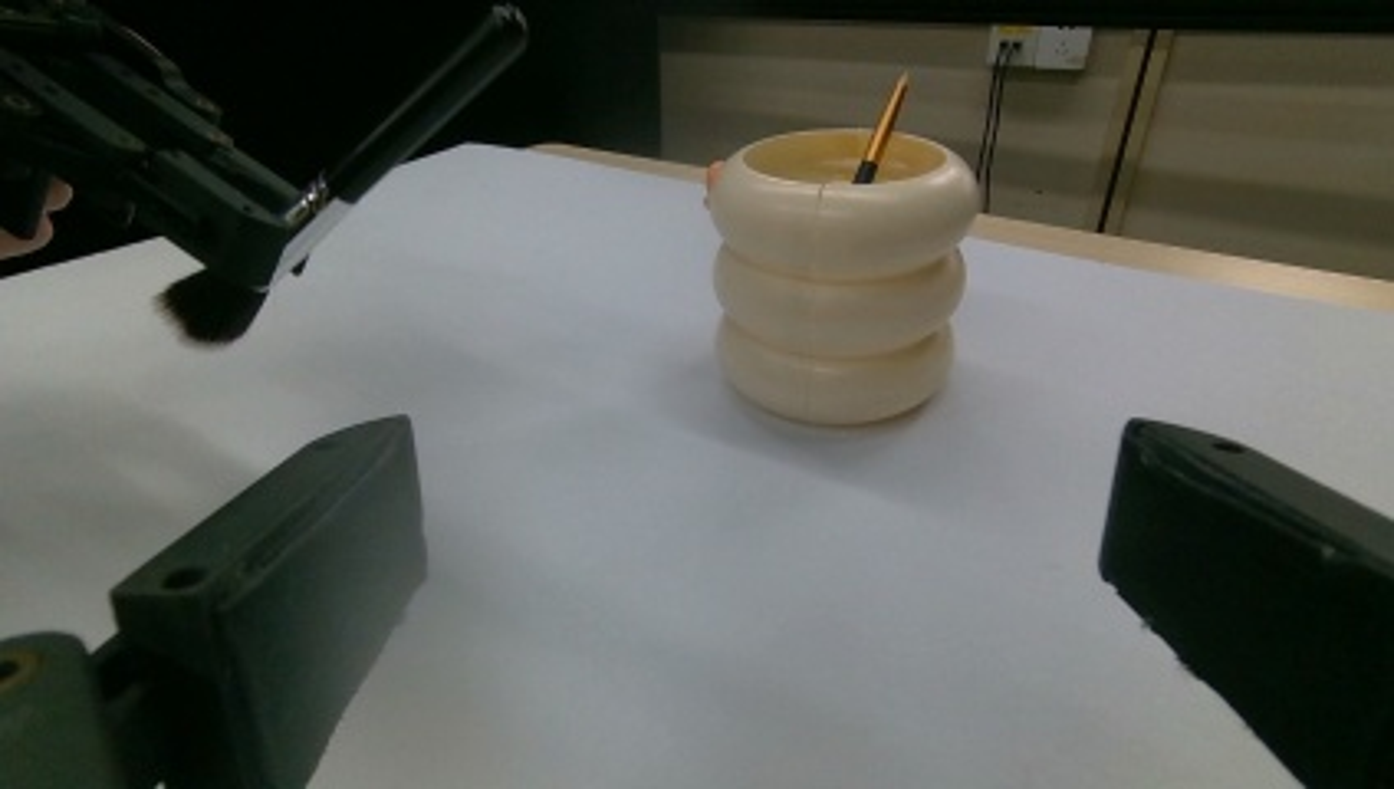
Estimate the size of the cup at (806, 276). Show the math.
Actual span ≈ 9.7 cm
Edges: (715, 276), (964, 276)
Span in pixels = 964 - 715 = 249 px
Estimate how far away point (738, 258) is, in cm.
28.0
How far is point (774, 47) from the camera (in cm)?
159.3
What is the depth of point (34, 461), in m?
0.304
